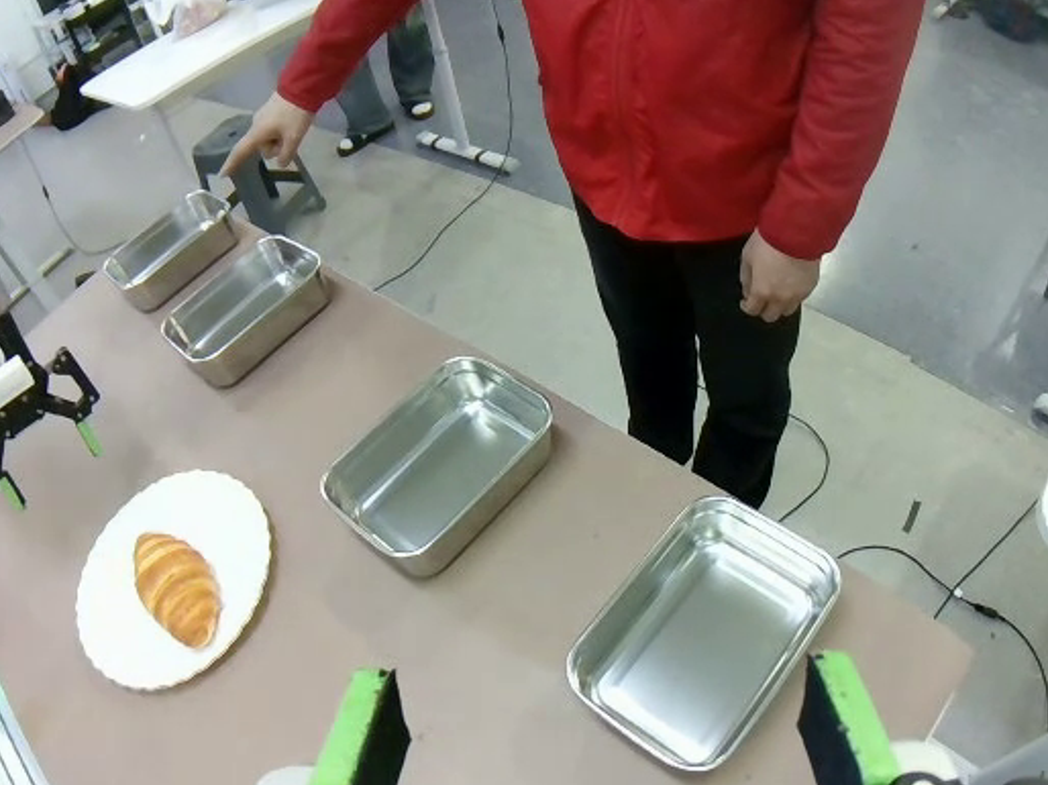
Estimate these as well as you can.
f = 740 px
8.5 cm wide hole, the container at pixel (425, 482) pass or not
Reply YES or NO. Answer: NO
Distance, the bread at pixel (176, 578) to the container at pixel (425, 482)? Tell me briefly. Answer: About 24 cm, straight-line.
